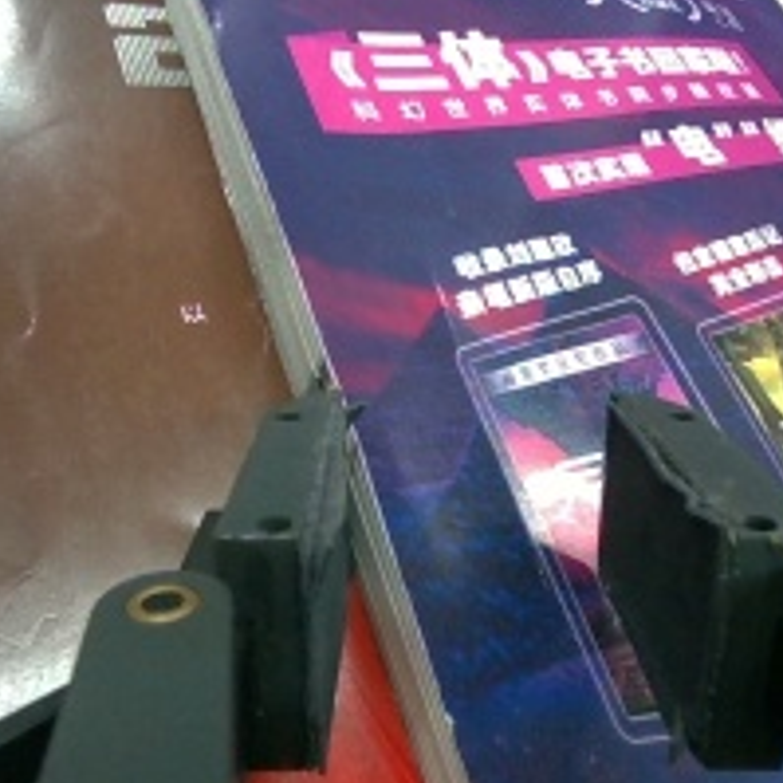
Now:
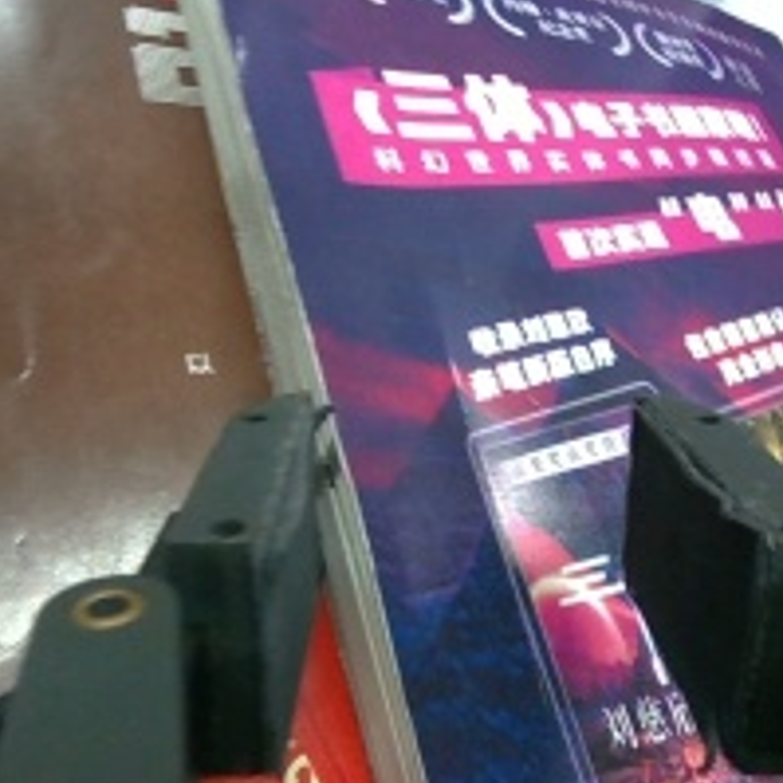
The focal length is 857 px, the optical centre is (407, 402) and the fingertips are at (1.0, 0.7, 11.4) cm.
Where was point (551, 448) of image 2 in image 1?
[540, 358]
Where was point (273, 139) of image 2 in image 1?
[252, 99]
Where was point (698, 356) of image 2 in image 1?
[687, 271]
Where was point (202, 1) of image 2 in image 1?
out of view
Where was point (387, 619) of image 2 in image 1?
[386, 524]
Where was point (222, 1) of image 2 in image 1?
out of view
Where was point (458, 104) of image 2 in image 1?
[433, 58]
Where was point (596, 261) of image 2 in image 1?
[577, 191]
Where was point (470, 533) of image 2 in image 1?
[461, 433]
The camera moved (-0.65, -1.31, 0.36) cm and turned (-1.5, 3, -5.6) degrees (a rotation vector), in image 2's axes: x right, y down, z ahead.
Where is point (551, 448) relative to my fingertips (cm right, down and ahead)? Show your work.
In image 1: (540, 358)
Lens distortion: small
With the camera's turn undone = (540, 358) rotated by (1.5, -3, 5.6) degrees = (499, 347)
Parallax in y = 347 - 448 = -101 px
Pixels from centre = 347 - 402 = -55 px
Depth = (focal length · move down - pixels from centre · move ahead) / parallax = (857 · (-1.31) - (-55) · 0.36) / (-101) = (-1122.67 - (-19.8)) / (-101) = -1102.87 / (-101) = 10.9 cm
Right of the camera = (x - centre x) · depth / focal length = (551 - 407) · 10.9 / 857 = 1.8 cm
Down from the camera = (y - centre y) · depth / focal length = (448 - 402) · 10.9 / 857 = 0.6 cm
From the fingertips = (right, down, depth) - fingertips = (1.8, 0.6, 10.9) - (1.0, 0.7, 11.4) = (0.8, -0.1, -0.5) cm
Would closing now pinch that exact spot? yes
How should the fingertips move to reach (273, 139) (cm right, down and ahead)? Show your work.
In image 1: (252, 99)
Lens distortion: small
With the camera's turn undone = (252, 99) rotated by (1.5, -3, 5.6) degrees = (236, 54)
Parallax in y = 54 - 139 = -85 px
Pixels from centre = 54 - 402 = -348 px
Depth = (focal length · move down - pixels from centre · move ahead) / parallax = (857 · (-1.31) - (-348) · 0.36) / (-85) = (-1122.67 - (-125.28)) / (-85) = -997.39 / (-85) = 11.7 cm
Right of the camera = (x - centre x) · depth / focal length = (273 - 407) · 11.7 / 857 = -1.8 cm
Down from the camera = (y - centre y) · depth / focal length = (139 - 402) · 11.7 / 857 = -3.6 cm
From the fingertips = (right, down, depth) - fingertips = (-1.8, -3.6, 11.7) - (1.0, 0.7, 11.4) = (-2.8, -4.3, 0.3) cm
Would closing now pinch that exact spot? no
